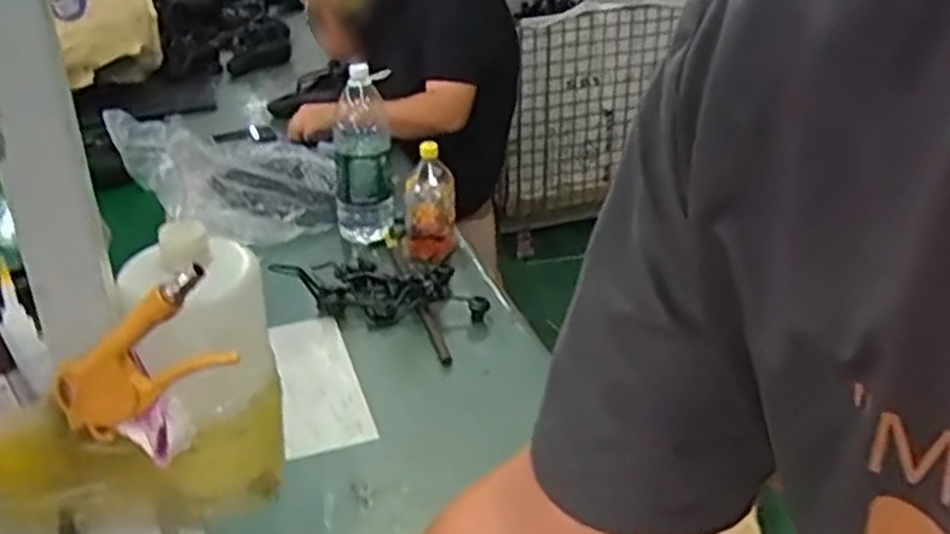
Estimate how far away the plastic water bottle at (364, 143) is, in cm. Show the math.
Opposite edges: (359, 61), (368, 246)
Physical span ≈ 33.1 cm
Span in the image = √((368 - 359)² + (246 - 61)²) = 185 px
Focal length ≈ 810 px
Depth = focal length · physical span / span in the image = 810 · 33.1 / 185 = 144.9 cm
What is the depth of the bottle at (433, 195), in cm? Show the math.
Opposite edges: (428, 140), (431, 264)
Physical span ≈ 21.4 cm
Span in the image = √((431 - 428)² + (264 - 140)²) = 124 px
Depth = focal length · physical span / span in the image = 810 · 21.4 / 124 = 139.8 cm
